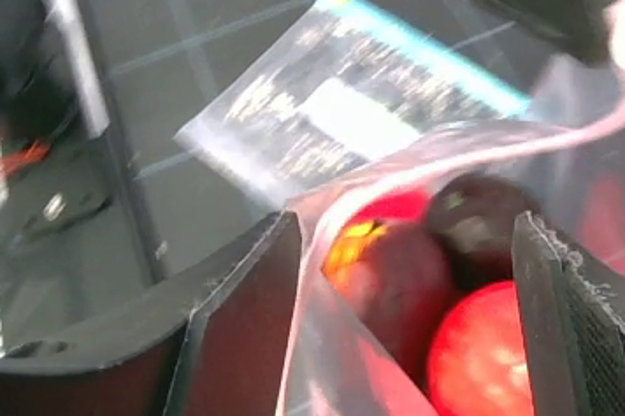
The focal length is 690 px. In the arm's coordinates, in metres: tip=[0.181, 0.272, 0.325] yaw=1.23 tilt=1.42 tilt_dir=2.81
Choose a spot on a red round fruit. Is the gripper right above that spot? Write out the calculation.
Red round fruit: pixel (478, 381)
Spot straight below the gripper: (425, 402)
Gap right in the image ≈ 0.023 m
Gap up in the image ≈ 0.004 m
Image right, in the arm's axes = (cos(yaw), sin(yaw)) = (cos(1.23), sin(1.23)) = (0.334, 0.942)
Image up, in the arm's axes = (-sin(yaw), cos(yaw)) = (-0.942, 0.334)
Move = gap right × image right + gap up × image up = 0.023 × (0.334, 0.942) + 0.004 × (-0.942, 0.334) = (0.004, 0.023) m
Goal = tip + move = (0.181, 0.272) + (0.004, 0.023) = (0.185, 0.295) m
Length of the move = √(0.004² + 0.023²) = 0.023 m
Lined up (within 0.02 m)? 0.023 ≥ 0.02, so no
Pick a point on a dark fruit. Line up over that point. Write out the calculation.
Dark fruit: pixel (471, 215)
Spot straight below the gripper: (425, 402)
Gap right in the image ≈ 0.024 m
Gap up in the image ≈ 0.091 m
Image right, in the arm's axes = (cos(yaw), sin(yaw)) = (cos(1.23), sin(1.23)) = (0.334, 0.942)
Image up, in the arm's axes = (-sin(yaw), cos(yaw)) = (-0.942, 0.334)
Move = gap right × image right + gap up × image up = 0.024 × (0.334, 0.942) + 0.091 × (-0.942, 0.334) = (-0.078, 0.053) m
Goal = tip + move = (0.181, 0.272) + (-0.078, 0.053) = (0.103, 0.325) m
Length of the move = √((-0.078)² + 0.053²) = 0.094 m
Lined up before the move (within 0.02 m)? 0.094 ≥ 0.02, so no
